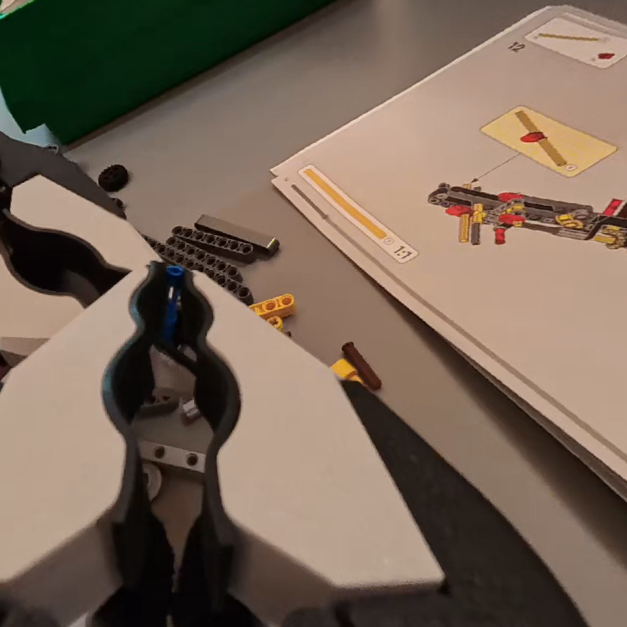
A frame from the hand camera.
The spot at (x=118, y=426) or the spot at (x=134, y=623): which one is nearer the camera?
Closer: the spot at (x=118, y=426)

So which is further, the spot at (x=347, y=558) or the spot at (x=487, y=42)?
The spot at (x=487, y=42).

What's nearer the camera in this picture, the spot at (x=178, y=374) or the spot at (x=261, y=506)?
The spot at (x=261, y=506) is closer to the camera.

